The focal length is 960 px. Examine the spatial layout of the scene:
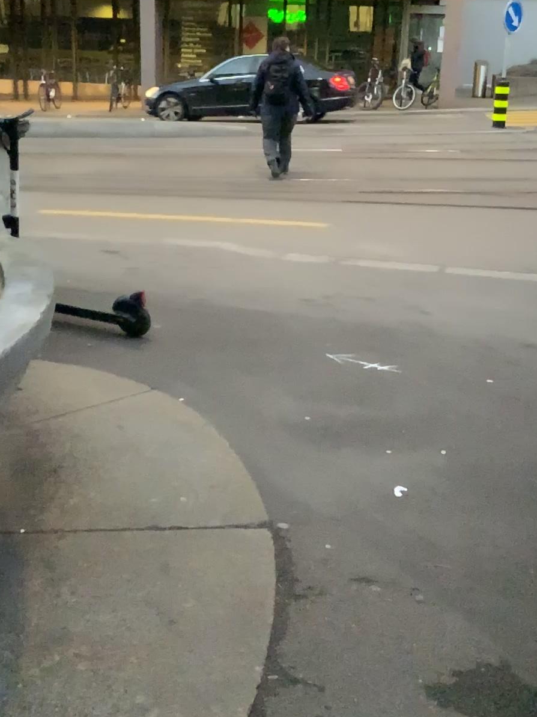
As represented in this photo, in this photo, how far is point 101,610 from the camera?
2.73m

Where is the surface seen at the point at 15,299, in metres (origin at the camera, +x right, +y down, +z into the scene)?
(-0.75, -0.18, 2.85)

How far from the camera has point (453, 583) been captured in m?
2.94

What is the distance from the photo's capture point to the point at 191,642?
103 inches

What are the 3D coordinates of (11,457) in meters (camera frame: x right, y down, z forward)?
(-0.96, 0.37, 3.62)

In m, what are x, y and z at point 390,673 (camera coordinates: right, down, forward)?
(0.31, 0.80, 2.53)

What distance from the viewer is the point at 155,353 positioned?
16.0 ft

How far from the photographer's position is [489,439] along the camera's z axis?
3923 millimetres

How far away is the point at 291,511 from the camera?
11.0ft

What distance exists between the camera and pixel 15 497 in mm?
3328

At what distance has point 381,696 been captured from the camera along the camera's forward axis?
8.02ft

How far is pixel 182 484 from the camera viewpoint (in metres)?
3.52
